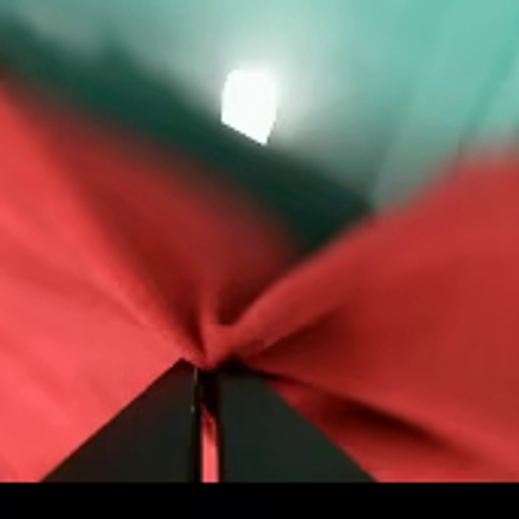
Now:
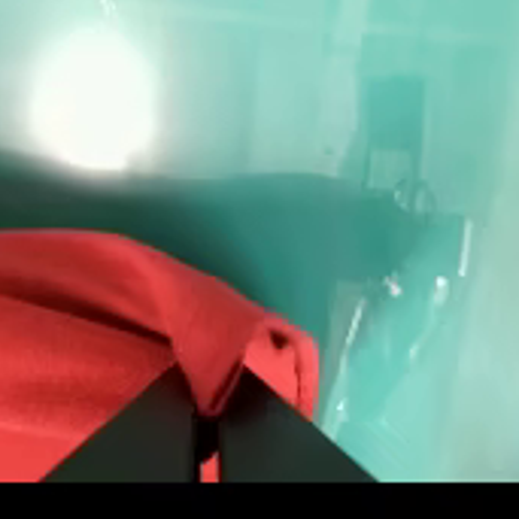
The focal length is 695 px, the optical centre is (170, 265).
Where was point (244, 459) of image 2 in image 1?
on the gripper
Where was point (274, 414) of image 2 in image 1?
on the gripper
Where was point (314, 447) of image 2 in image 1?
on the gripper
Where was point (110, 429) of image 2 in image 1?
on the gripper
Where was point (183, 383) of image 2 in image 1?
on the gripper
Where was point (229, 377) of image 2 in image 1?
on the gripper
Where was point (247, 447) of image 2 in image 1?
on the gripper
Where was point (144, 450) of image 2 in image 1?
on the gripper
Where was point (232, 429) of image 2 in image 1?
on the gripper
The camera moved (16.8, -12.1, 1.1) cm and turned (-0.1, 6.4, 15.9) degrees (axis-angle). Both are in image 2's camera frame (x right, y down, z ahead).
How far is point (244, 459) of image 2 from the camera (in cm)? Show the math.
In image 1: it moves with the camera, so can't triangulate
Depth ≈ 11.3 cm
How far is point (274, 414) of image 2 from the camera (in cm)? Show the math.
In image 1: it moves with the camera, so can't triangulate
Depth ≈ 12.7 cm
